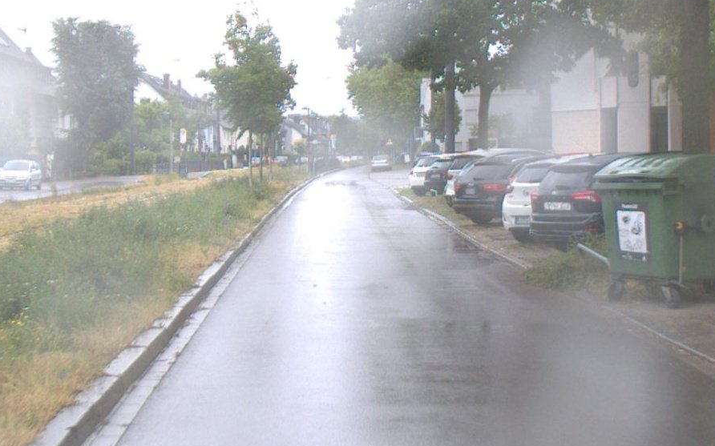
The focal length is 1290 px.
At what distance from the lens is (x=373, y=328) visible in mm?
11569

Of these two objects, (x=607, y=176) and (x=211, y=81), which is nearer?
(x=607, y=176)

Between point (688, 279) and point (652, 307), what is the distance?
44cm

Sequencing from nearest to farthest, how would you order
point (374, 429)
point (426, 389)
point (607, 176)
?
point (374, 429) → point (426, 389) → point (607, 176)

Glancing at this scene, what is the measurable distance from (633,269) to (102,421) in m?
7.38

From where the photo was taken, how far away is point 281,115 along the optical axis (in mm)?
48073

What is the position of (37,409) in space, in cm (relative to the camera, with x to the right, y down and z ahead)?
(-177, 98, 718)

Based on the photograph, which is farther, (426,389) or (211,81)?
(211,81)

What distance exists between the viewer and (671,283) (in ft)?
42.4

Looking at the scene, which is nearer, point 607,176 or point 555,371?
point 555,371

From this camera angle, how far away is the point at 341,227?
27725 millimetres

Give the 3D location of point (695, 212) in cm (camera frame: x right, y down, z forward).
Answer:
(335, -10, 1288)

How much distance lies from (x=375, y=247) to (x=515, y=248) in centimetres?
238

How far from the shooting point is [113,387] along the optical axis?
8.27m

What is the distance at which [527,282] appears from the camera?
16178 millimetres

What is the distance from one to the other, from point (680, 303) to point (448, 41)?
27455 millimetres

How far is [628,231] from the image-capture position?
13.4 m

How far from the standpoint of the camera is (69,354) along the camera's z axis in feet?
28.0

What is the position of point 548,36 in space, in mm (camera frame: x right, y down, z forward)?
(5881, -5470, 39682)

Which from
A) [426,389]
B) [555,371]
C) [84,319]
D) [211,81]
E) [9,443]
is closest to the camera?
[9,443]

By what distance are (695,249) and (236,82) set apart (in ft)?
99.3

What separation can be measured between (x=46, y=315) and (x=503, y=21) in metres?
35.6

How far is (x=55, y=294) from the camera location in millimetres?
11236
